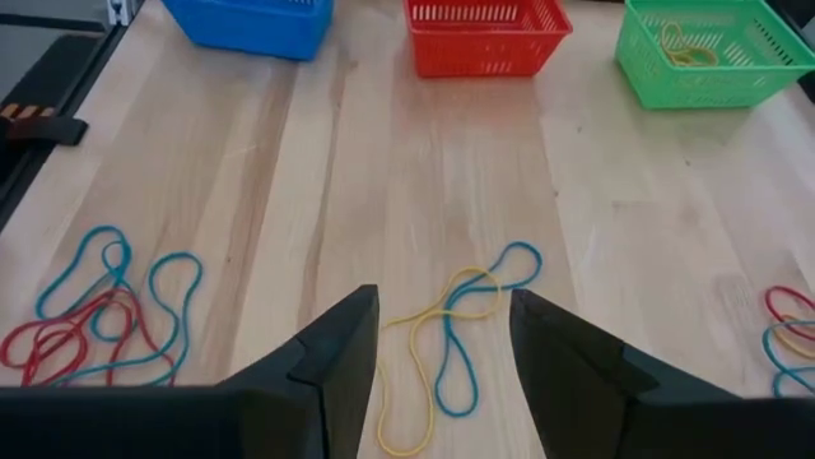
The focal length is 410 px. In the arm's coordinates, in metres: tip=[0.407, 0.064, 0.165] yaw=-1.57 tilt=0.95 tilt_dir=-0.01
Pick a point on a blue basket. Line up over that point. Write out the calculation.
Blue basket: pixel (275, 27)
Where the gripper would land: (423, 417)
Offset right in the image ~ -0.134 m
Offset up in the image ~ 0.323 m
Image right, in the arm's axes = (cos(yaw), sin(yaw)) = (cos(-1.57), sin(-1.57)) = (0.001, -1.000)
Image up, in the arm's axes = (-sin(yaw), cos(yaw)) = (1.000, 0.001)
Move = offset right * image right + offset up * image up = -0.134 * (0.001, -1.000) + 0.323 * (1.000, 0.001) = (0.323, 0.134) m
Target = tip + move = (0.407, 0.064) + (0.323, 0.134) = (0.730, 0.198) m
Distance to move = sqrt(0.323**2 + 0.134**2) = 0.350 m
Already lined up (within 0.02 m)? 0.350 >= 0.02, so no
